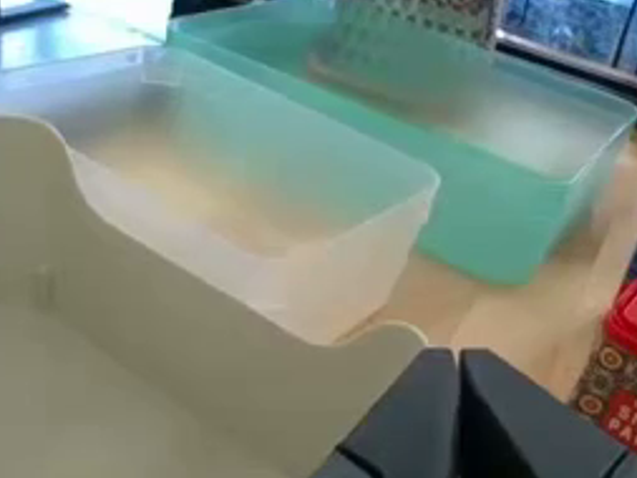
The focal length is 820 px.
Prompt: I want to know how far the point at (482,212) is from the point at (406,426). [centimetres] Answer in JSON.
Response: {"estimate_cm": 33.3}

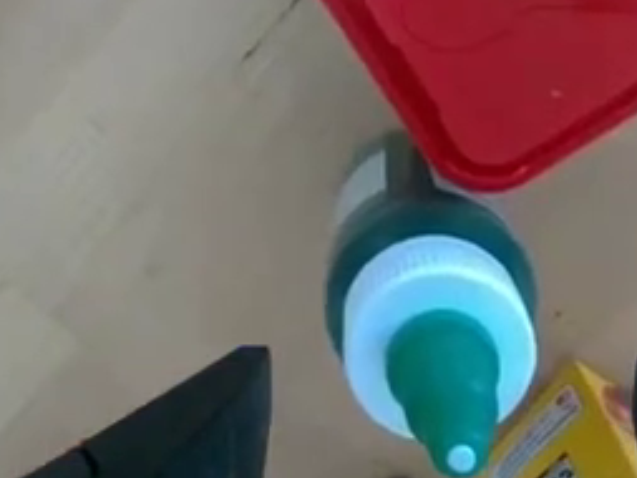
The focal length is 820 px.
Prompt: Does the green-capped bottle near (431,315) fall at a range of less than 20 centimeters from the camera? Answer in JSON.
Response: {"estimate": true}

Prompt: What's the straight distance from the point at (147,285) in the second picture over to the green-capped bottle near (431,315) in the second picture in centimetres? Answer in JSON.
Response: {"estimate_cm": 12.2}

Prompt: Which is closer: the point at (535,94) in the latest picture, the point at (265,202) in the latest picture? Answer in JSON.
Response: {"estimate": "point at (535,94) in the latest picture"}

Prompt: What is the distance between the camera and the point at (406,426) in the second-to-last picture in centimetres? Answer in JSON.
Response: {"estimate_cm": 8.0}

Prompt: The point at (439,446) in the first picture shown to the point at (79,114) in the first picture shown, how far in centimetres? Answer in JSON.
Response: {"estimate_cm": 39.1}

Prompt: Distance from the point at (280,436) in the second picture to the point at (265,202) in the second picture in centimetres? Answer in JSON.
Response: {"estimate_cm": 6.6}

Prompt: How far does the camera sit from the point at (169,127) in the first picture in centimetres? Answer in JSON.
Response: {"estimate_cm": 44.6}

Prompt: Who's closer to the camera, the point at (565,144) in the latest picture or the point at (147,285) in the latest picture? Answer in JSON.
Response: {"estimate": "point at (565,144) in the latest picture"}

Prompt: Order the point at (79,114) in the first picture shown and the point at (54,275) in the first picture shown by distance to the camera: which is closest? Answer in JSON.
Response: {"estimate": "point at (54,275) in the first picture shown"}

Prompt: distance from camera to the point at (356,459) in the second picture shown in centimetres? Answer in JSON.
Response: {"estimate_cm": 22.5}

